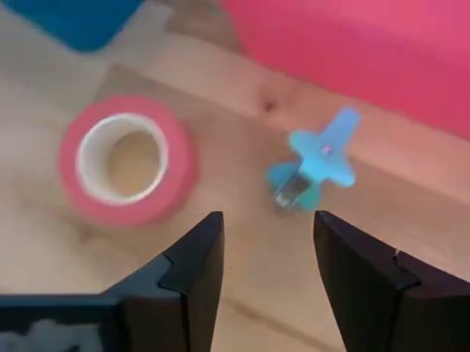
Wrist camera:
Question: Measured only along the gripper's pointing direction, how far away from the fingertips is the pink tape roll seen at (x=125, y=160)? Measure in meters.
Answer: 0.071 m

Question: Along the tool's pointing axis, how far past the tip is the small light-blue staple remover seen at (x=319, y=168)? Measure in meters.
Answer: 0.024 m

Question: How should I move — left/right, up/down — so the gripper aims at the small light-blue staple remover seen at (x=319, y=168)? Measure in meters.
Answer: 0.018 m to the right, 0.013 m up

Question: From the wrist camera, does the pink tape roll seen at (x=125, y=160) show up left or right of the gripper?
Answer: Left

